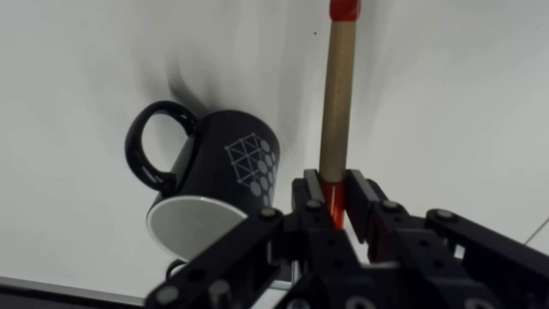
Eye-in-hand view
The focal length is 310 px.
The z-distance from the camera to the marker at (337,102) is 15 cm.
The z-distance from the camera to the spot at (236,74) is 24 cm.
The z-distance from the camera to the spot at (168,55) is 23 cm.
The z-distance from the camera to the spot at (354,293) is 7 cm.
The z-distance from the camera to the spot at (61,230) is 42 cm.
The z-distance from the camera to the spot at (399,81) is 23 cm.
